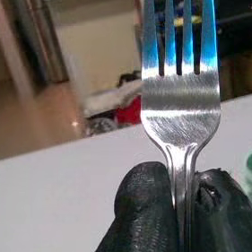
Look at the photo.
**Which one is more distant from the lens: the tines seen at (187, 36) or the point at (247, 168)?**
point at (247, 168)

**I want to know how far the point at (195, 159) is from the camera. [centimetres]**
10.1

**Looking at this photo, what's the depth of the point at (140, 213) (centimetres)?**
7.1

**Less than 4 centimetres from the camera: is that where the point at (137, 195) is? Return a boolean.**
False

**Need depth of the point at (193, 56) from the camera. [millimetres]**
122

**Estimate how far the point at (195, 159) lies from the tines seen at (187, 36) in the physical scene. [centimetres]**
4.7

